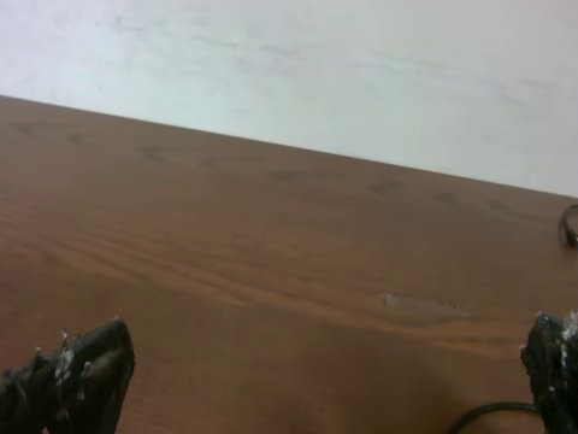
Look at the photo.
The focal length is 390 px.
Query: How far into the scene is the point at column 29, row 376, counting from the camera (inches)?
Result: 2.7 inches
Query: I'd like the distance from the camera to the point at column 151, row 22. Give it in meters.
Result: 0.588 meters
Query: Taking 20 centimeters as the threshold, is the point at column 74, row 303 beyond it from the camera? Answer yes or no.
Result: Yes
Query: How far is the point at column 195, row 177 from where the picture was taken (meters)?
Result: 0.519 meters
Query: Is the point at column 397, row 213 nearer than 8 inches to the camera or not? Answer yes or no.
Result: No
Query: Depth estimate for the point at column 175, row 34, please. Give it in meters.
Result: 0.588 meters
